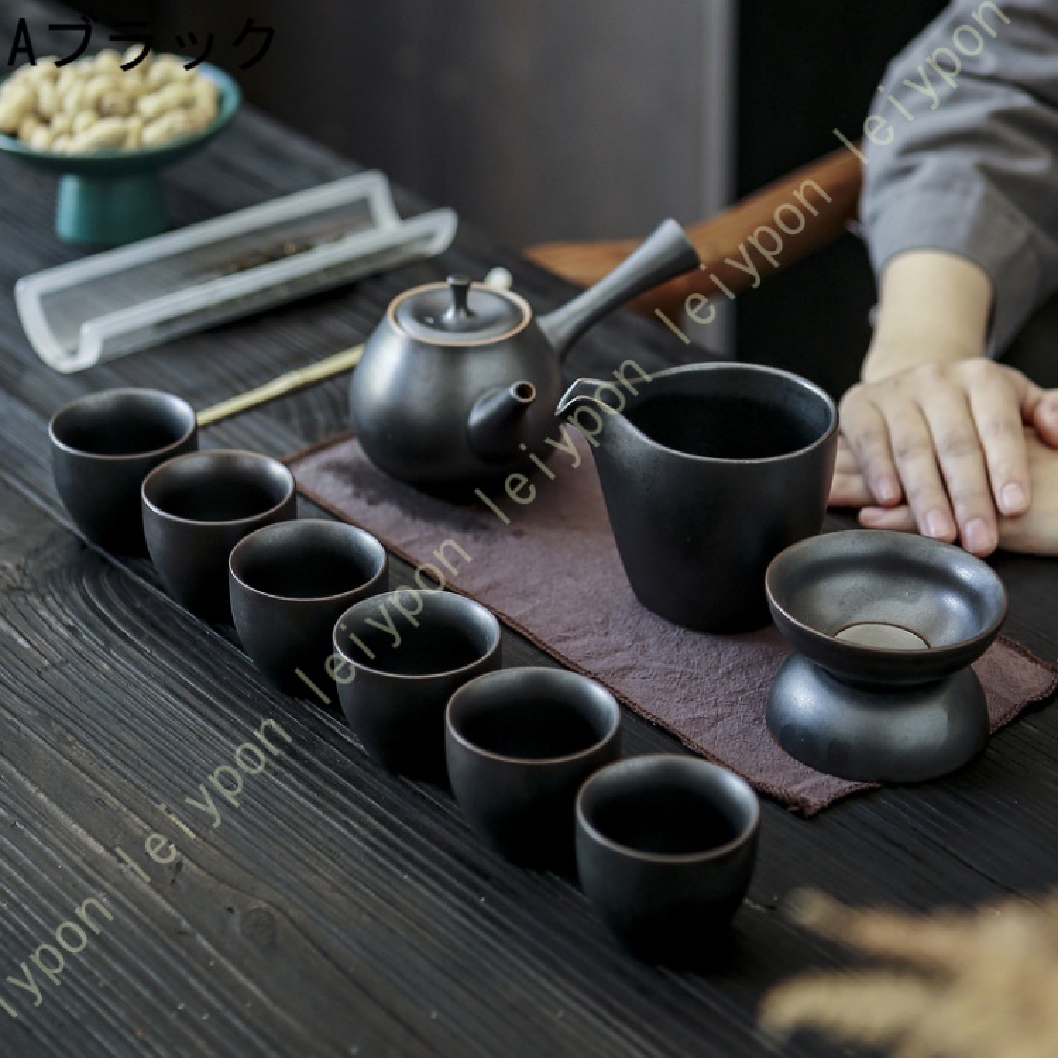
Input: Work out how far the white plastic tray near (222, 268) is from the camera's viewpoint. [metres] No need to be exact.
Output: It's 1.04 metres away.
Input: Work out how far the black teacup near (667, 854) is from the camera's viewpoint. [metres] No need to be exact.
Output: It's 0.70 metres away.
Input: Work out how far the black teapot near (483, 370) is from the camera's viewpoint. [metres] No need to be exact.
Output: It's 0.86 metres away.
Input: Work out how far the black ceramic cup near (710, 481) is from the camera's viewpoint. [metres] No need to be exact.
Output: It's 0.77 metres away.
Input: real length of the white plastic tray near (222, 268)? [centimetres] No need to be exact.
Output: It comes to about 21 centimetres.
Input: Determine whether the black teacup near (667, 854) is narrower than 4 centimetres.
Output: No
